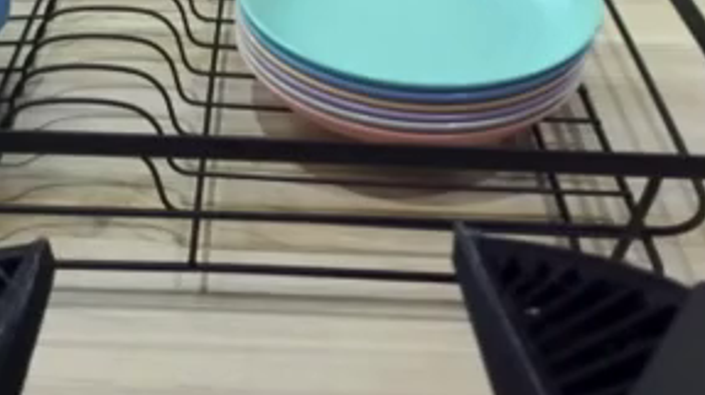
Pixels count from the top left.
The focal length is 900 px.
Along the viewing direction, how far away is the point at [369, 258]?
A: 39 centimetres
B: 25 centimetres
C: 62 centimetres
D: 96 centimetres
A
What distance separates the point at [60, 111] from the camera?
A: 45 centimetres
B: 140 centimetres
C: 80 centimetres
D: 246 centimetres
A
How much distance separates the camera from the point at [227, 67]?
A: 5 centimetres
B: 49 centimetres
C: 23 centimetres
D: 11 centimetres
B
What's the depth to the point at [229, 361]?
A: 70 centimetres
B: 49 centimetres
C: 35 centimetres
C
